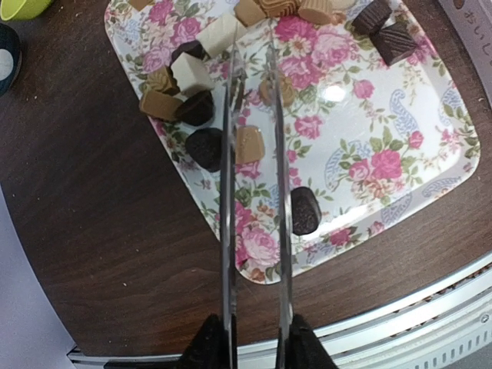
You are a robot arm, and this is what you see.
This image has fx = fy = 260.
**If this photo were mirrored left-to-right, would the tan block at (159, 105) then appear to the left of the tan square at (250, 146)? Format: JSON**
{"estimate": "no"}

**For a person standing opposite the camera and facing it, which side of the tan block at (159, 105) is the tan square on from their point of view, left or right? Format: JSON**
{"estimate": "left"}

